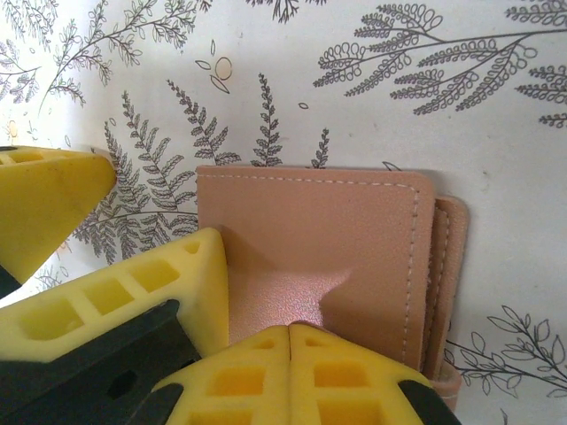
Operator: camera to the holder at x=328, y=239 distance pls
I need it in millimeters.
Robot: 95 millimeters.
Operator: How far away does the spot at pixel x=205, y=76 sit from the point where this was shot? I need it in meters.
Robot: 0.119 meters.
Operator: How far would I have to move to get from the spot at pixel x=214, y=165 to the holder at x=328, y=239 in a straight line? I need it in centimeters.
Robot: 5.2 centimeters.
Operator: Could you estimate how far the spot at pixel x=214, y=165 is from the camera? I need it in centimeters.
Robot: 12.2 centimeters.
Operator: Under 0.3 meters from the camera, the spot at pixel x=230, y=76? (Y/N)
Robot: Y.
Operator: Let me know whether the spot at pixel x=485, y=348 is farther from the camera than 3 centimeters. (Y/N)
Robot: Y.
